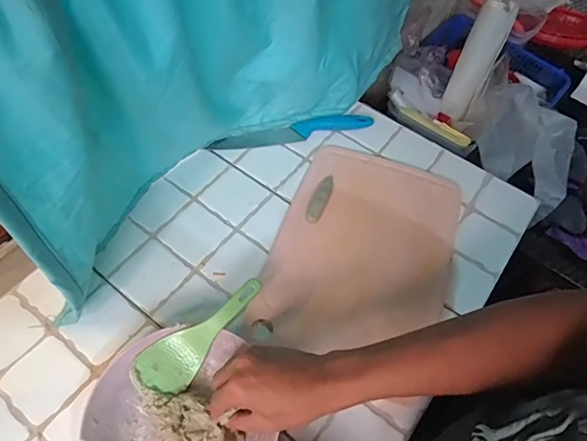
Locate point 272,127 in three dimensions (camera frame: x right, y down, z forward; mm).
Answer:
(-35, -153, 724)

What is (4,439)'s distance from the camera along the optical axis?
0.48 metres

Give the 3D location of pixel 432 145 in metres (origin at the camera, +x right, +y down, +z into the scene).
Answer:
(0.232, -0.126, 0.740)

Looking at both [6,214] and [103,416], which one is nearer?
[6,214]

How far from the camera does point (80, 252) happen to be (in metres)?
0.45

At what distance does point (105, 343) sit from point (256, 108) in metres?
0.38

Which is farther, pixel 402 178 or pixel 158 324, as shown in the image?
pixel 402 178

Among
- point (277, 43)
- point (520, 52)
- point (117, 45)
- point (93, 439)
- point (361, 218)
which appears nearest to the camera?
point (117, 45)

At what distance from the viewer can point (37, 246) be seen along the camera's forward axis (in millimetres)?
376

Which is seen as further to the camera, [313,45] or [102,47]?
[313,45]

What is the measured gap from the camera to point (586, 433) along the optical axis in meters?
0.26

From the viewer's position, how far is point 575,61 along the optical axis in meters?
1.14

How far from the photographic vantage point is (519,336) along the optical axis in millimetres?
357

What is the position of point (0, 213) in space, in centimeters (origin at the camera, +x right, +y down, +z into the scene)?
(-21.7, -0.5, 32.7)

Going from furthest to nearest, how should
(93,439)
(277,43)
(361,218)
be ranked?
(361,218) → (277,43) → (93,439)

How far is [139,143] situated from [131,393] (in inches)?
11.20

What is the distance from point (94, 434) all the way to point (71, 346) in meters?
0.12

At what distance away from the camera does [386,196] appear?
26.43 inches

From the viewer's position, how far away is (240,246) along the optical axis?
618 mm

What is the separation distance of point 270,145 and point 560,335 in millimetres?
493

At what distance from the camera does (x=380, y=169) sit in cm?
69.4

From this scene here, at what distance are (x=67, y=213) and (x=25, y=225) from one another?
0.04 m

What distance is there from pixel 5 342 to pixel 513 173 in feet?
2.58
